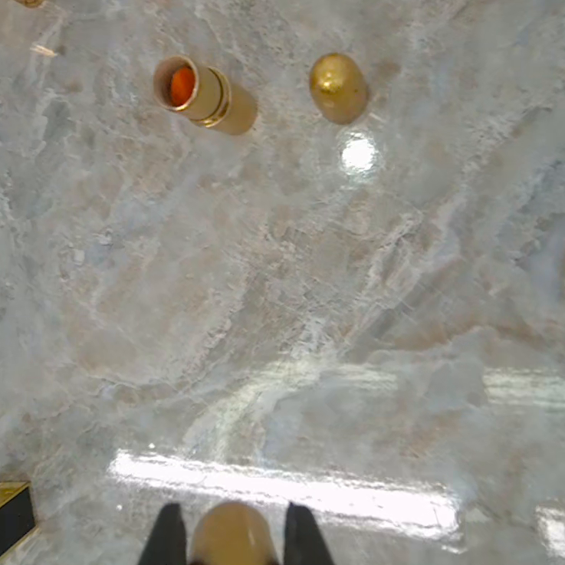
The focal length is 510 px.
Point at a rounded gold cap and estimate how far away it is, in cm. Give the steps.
Pixel: (339, 86)
Endpoints: (315, 103), (361, 72)
Apparent size = √((361 - 315)² + (103 - 72)²) = 55 px
Actual size ≈ 1.8 cm
Distance = focal length · actual size / apparent size = 510 · 1.8 / 55 = 16.7 cm
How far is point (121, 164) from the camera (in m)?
0.24
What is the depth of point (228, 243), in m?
0.22
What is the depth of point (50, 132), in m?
0.25
